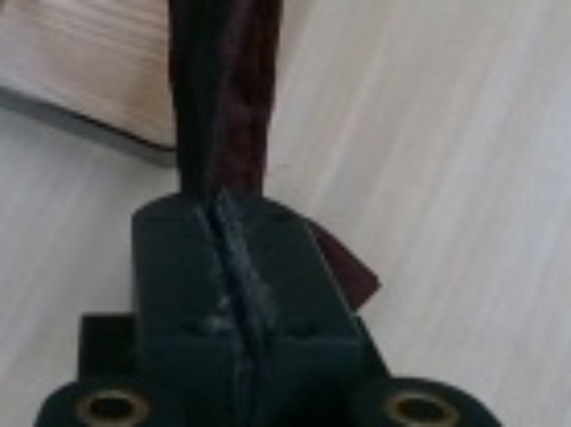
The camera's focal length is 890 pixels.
Q1. Now find how far the dark maroon strap at pixel 227,26 is from the spot at pixel 227,314. In mm, please.
A1. approximately 52 millimeters

Q2. How far back from the lens is the spot at pixel 285,71? In mm, please.
A2. approximately 325 millimeters

Q3. Please tell me the depth of the dark maroon strap at pixel 227,26 as seen from the camera. In mm, please.
A3. approximately 126 millimeters

